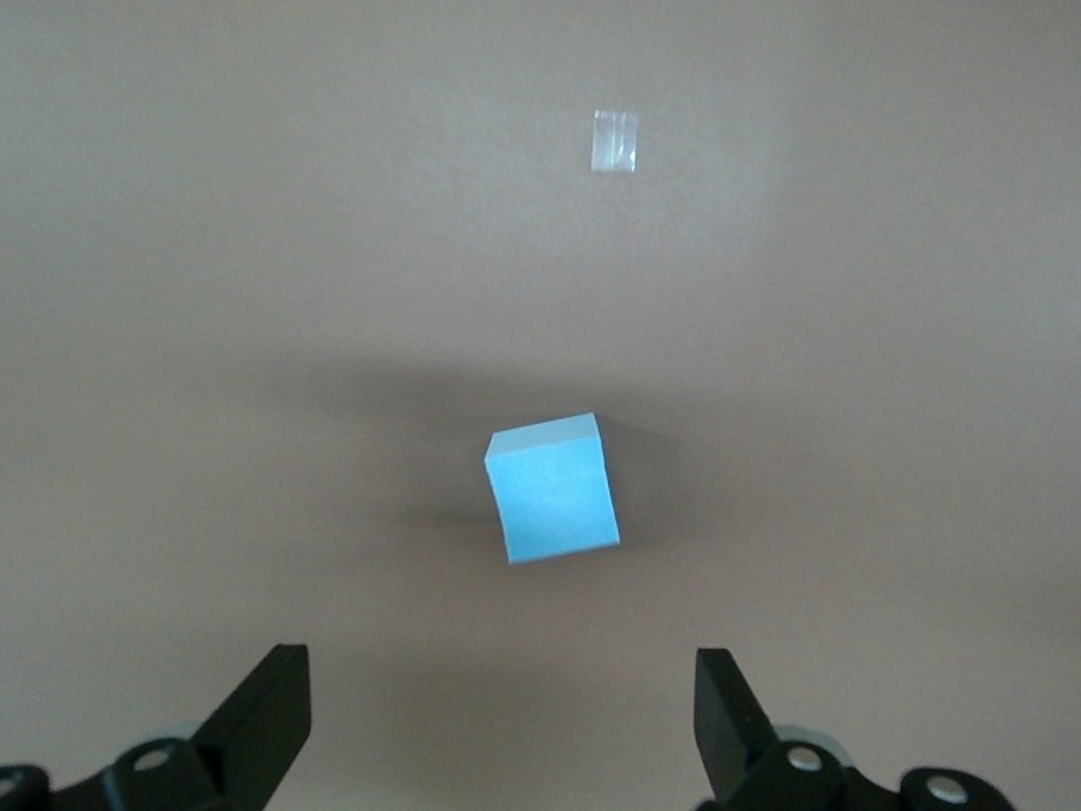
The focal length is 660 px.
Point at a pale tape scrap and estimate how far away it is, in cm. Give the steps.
Location: (615, 141)
Edge pixels: (613, 171), (616, 111)
Apparent size = √((616 − 613)² + (171 − 111)²) = 60 px
Real size ≈ 3.1 cm
Distance from the camera = focal length × real size / apparent size = 660 × 3.1 / 60 = 34.1 cm
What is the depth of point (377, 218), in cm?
36.6
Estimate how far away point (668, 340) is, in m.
0.384
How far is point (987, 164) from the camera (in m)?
0.362
